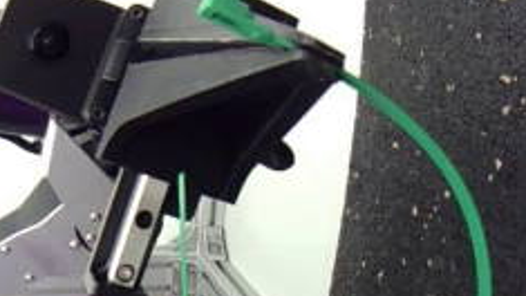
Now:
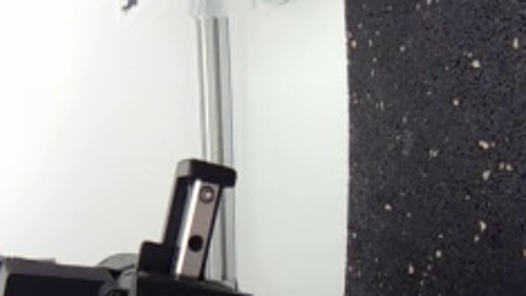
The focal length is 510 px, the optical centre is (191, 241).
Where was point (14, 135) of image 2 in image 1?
hidden
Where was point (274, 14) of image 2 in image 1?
out of view
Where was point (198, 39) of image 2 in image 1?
out of view
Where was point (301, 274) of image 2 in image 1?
[293, 220]
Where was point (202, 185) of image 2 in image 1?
moved
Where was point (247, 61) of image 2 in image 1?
hidden
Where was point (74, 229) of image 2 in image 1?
hidden
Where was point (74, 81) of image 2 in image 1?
hidden
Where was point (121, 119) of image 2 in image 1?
hidden
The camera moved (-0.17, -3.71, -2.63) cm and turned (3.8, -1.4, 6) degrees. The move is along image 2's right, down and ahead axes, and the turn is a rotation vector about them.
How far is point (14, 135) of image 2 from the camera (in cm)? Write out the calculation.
In image 1: hidden, so can't triangulate
Depth by eye ≈ 71.6 cm
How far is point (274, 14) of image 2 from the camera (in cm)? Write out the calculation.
In image 1: out of view, so can't triangulate
Depth by eye ≈ 55.4 cm
